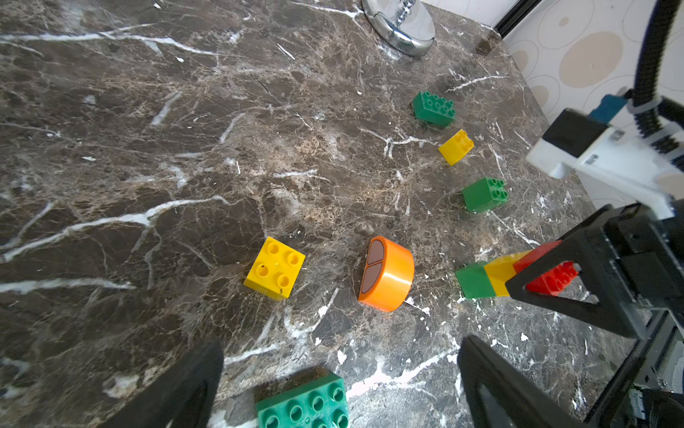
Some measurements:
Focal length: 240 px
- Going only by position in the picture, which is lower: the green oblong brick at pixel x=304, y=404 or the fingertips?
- The green oblong brick at pixel x=304, y=404
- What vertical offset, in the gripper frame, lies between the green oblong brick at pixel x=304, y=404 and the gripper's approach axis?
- Down 9.9 centimeters
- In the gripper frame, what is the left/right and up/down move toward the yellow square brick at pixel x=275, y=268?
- Left 4.5 centimeters; down 2.1 centimeters
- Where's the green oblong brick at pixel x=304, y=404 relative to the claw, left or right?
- Left
